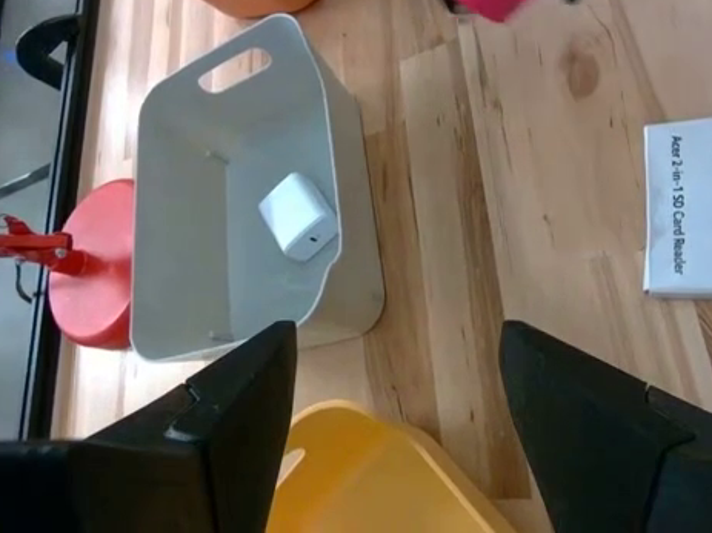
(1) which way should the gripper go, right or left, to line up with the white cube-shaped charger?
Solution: left
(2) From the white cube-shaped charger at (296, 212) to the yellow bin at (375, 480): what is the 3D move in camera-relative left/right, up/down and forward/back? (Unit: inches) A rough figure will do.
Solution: 2 inches to the right, 6 inches down, 2 inches back
